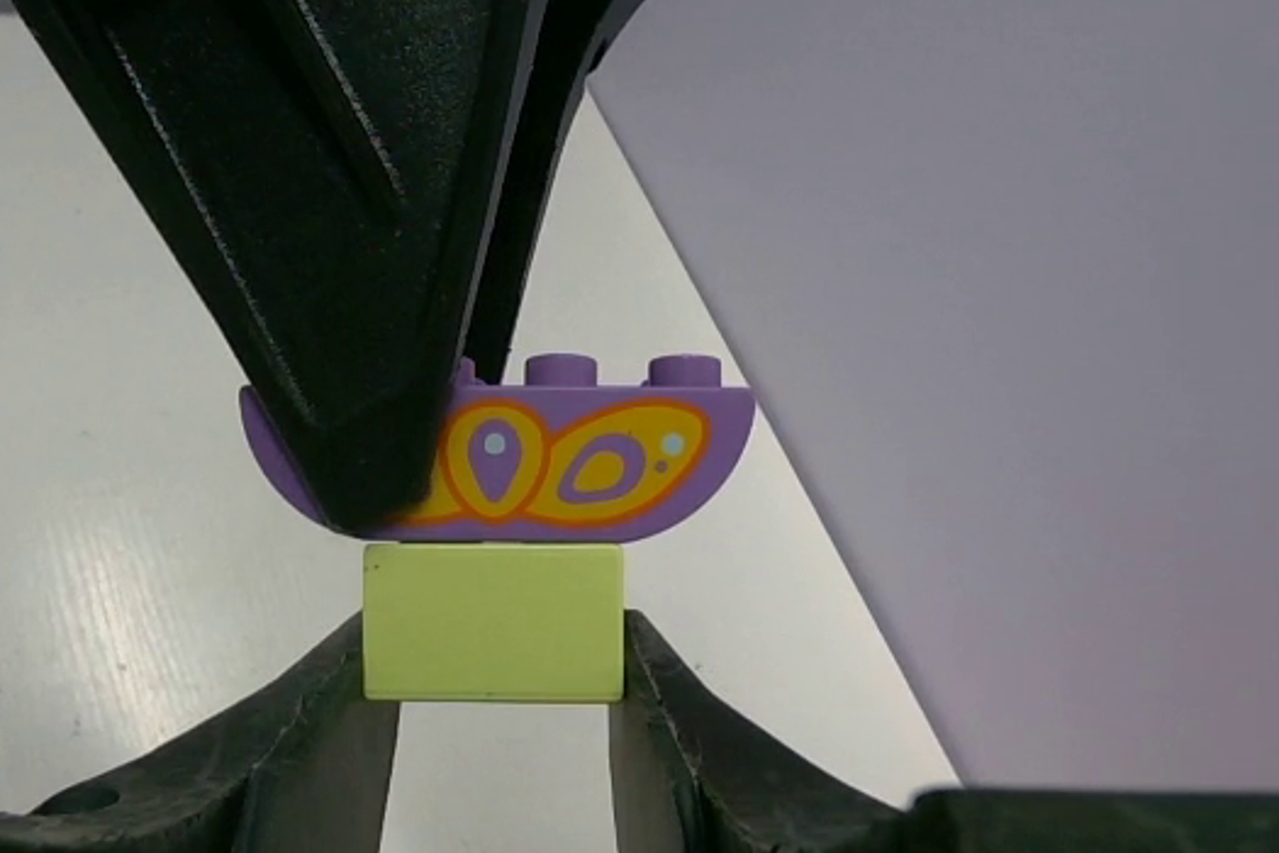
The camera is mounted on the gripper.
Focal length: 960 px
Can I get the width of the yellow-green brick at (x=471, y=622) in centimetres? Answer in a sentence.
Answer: The real width of the yellow-green brick at (x=471, y=622) is roughly 1.9 cm.
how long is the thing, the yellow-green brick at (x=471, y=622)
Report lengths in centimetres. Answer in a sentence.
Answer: Tip to tip, the yellow-green brick at (x=471, y=622) measures about 3.2 cm.
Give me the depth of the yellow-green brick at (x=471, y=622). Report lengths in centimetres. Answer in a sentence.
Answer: The z-distance from the camera to the yellow-green brick at (x=471, y=622) is 11.9 cm.
